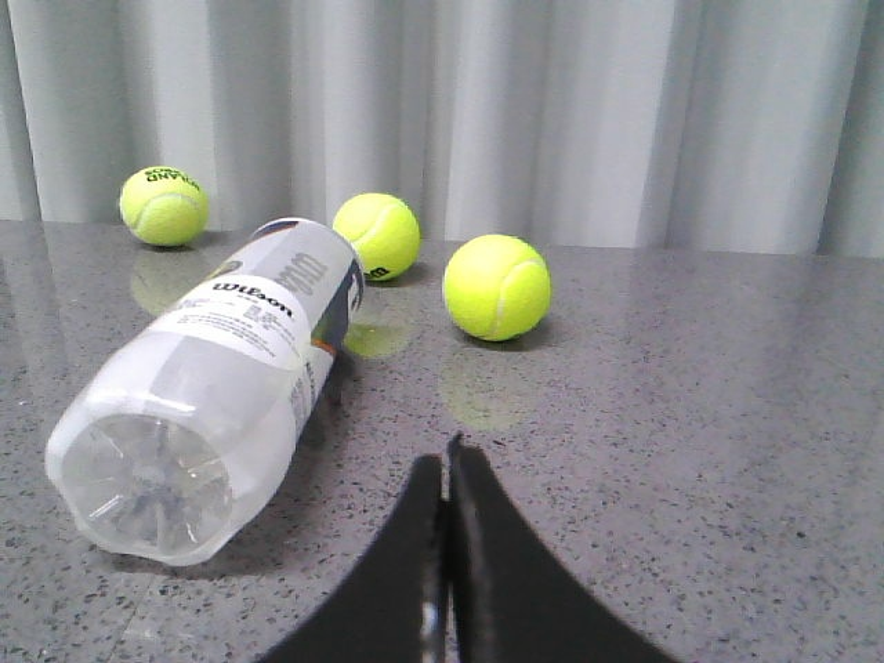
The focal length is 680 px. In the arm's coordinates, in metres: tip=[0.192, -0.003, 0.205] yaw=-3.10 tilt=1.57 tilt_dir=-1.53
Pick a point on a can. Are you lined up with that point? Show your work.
Can: pixel (207, 401)
Going straight down, the gripper lands: below the image
Error right in the image ≈ -0.077 m
Error up in the image ≈ 0.097 m
Image right, in the arm's axes = (cos(yaw), sin(yaw)) = (cos(-3.10), sin(-3.10)) = (-0.999, -0.042)
Image up, in the arm's axes = (-sin(yaw), cos(yaw)) = (0.042, -0.999)
Move = error right × image right + error up × image up = -0.077 × (-0.999, -0.042) + 0.097 × (0.042, -0.999) = (0.081, -0.094) m
New position = tip + move = (0.192, -0.003) + (0.081, -0.094) = (0.273, -0.097) m
Distance to move = √(0.081² + (-0.094)²) = 0.124 m
Lined up (within 0.02 m)? 0.124 ≥ 0.02, so no
